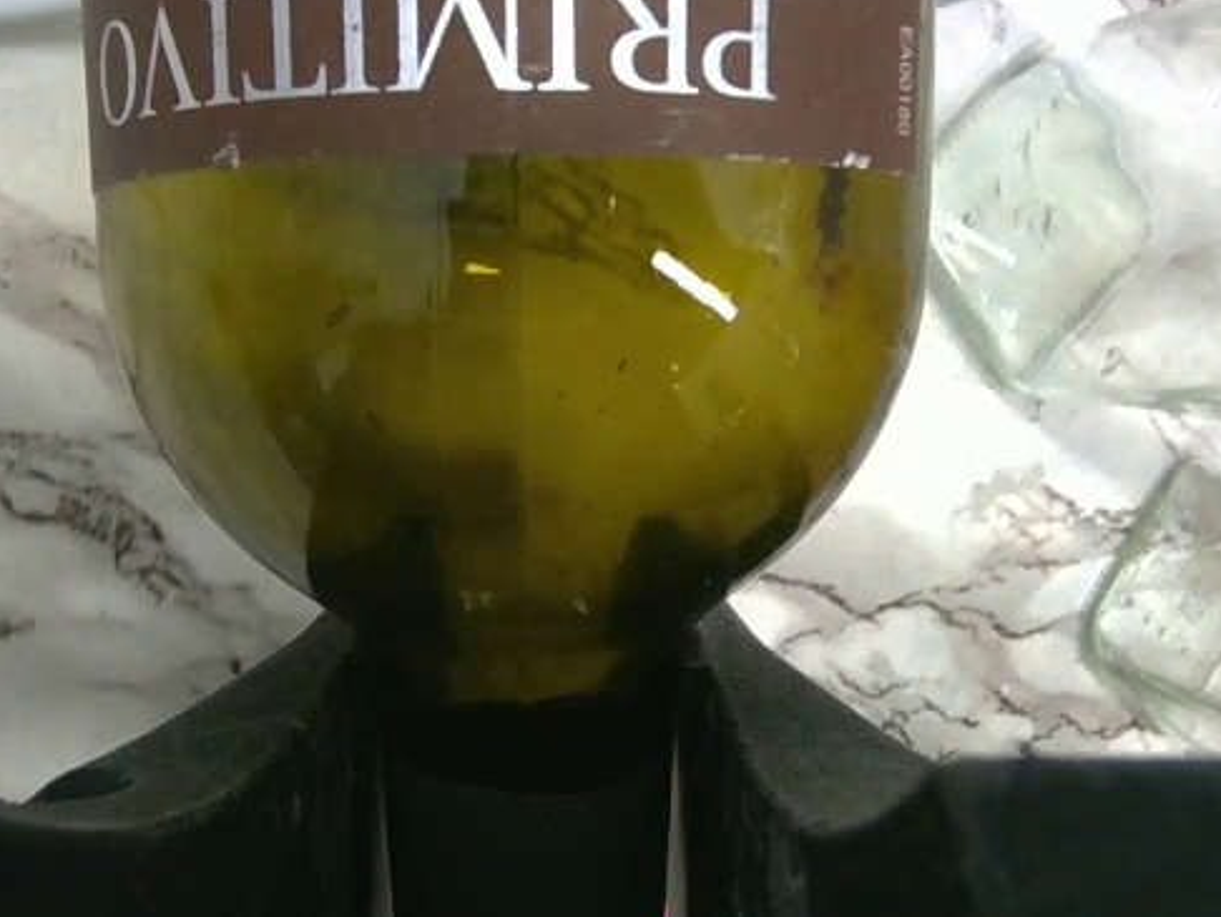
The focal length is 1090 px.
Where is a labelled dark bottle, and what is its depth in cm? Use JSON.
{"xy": [508, 66], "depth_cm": 7.1}
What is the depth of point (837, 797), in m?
0.068
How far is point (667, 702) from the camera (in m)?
0.111
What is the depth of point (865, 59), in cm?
8.2
